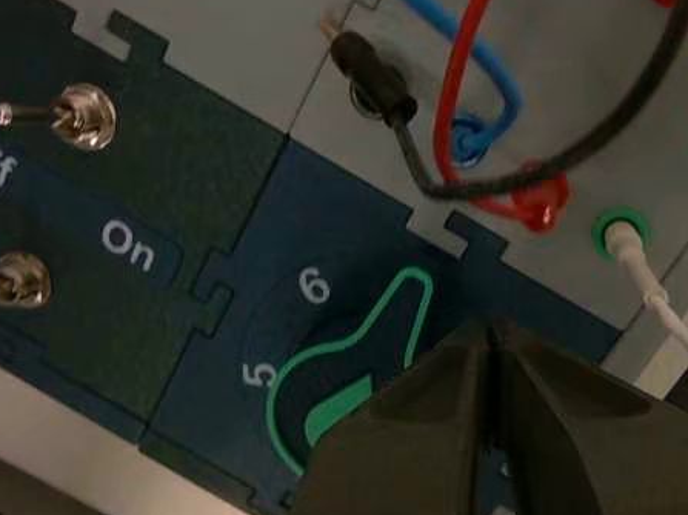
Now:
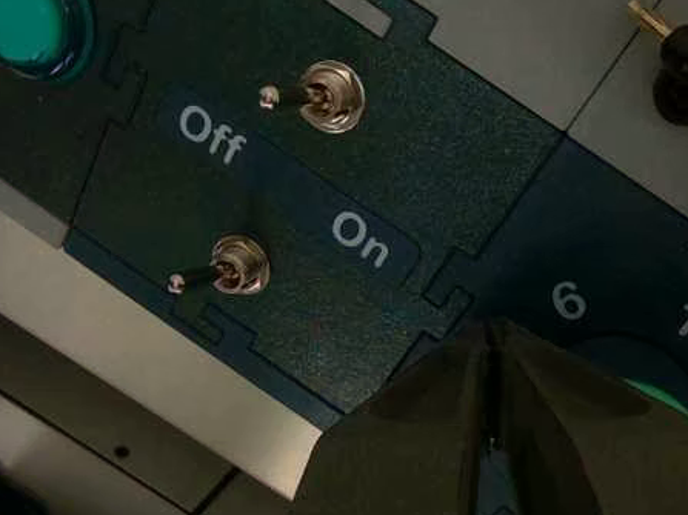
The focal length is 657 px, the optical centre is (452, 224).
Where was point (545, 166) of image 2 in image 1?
[276, 166]
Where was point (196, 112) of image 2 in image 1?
out of view
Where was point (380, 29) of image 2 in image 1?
[122, 54]
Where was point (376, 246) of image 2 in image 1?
[142, 251]
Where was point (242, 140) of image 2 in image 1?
[13, 162]
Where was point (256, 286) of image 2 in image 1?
[37, 298]
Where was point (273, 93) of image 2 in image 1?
[7, 109]
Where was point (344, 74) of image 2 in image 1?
[92, 95]
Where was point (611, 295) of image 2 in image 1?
[349, 278]
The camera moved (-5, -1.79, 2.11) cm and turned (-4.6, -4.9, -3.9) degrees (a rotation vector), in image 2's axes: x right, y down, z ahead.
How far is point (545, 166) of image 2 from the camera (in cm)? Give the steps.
Same point in image 1: (276, 166)
Lens distortion: small
Without the rotation = (276, 166) rotated by (4.6, 4.9, 3.9) degrees = (339, 104)
Shift in x = 339 - 545 = -206 px
Pixels from centre = 339 - 452 = -113 px
Depth = (focal length * move right - pixels from centre * move ahead) / shift = (657 * (-5) - (-113) * 2.11) / (-206) = (-3285 - (-238.43)) / (-206) = -3046.57 / (-206) = 14.8 cm
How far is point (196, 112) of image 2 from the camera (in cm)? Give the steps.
Same point in image 1: out of view, so can't triangulate
Depth by eye: about 16.3 cm
